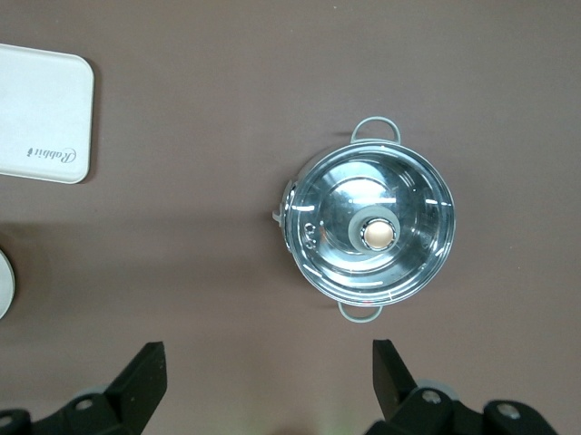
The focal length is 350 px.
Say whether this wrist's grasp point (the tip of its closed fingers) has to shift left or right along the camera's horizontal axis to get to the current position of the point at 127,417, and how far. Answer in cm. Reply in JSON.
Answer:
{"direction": "left", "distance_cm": 4.3}

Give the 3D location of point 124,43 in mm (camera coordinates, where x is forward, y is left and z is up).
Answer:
(591, 285, 299)

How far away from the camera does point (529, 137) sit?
0.606 meters

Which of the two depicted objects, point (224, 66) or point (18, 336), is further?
point (18, 336)

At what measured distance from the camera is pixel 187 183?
62.8 cm

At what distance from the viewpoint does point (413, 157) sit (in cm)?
49.6

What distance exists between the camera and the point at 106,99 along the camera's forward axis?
606 millimetres

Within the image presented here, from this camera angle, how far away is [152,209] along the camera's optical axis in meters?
0.637

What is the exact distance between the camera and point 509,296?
653 millimetres

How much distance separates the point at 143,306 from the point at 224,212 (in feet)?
0.796

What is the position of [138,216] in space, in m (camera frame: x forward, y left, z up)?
(0.639, 0.282, 0.005)

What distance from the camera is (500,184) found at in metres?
0.620

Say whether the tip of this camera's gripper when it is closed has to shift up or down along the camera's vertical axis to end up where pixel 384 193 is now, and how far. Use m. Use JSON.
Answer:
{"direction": "up", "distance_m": 0.102}

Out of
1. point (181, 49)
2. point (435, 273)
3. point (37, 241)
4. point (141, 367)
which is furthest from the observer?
point (37, 241)

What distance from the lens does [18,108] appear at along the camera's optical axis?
1.982 feet

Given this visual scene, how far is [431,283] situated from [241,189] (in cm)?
39.0

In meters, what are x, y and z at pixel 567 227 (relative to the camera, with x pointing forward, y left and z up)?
(0.630, -0.498, -0.015)

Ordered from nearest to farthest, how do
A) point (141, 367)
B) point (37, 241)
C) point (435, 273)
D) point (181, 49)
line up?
point (141, 367)
point (435, 273)
point (181, 49)
point (37, 241)

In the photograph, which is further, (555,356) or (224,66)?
(555,356)

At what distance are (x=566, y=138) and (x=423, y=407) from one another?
697 mm

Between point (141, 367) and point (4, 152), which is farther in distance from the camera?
point (4, 152)

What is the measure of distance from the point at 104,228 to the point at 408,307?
1.912 feet

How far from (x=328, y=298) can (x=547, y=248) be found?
41.2 cm

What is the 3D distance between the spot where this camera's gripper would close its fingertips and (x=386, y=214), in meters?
0.331

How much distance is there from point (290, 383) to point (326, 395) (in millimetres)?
76

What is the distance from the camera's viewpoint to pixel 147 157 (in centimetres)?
62.2

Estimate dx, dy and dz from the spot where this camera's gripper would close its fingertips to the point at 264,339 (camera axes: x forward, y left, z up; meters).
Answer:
(0.510, 0.043, -0.172)
